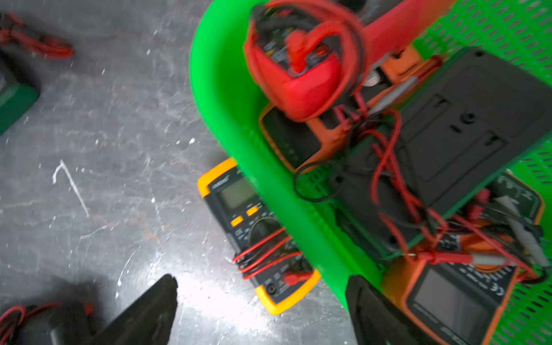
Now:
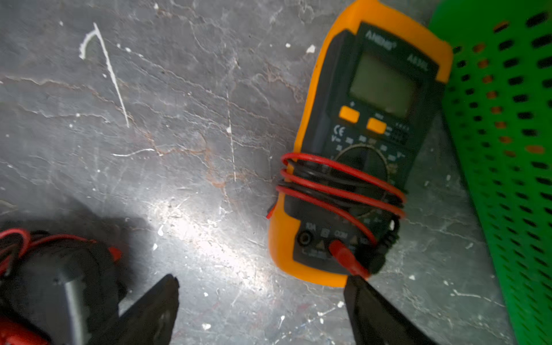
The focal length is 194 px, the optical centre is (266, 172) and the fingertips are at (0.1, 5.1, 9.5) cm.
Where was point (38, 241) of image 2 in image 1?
[32, 311]
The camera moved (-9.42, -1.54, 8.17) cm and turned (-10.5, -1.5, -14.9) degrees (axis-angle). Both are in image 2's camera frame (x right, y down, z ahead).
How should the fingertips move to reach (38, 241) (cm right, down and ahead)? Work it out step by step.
Match in image 1: (32, 311)
Lens distortion: small, but non-square pixels can throw off triangulation
Depth by eye ≈ 13.2 cm
Right of the camera ≈ -15.6 cm
Down from the camera ≈ 4.4 cm
Offset = (right, down, depth) − fingertips = (-15.6, 4.4, 13.2) − (0.1, 5.1, 9.5) = (-15.7, -0.7, 3.7) cm
Between the fingers? no
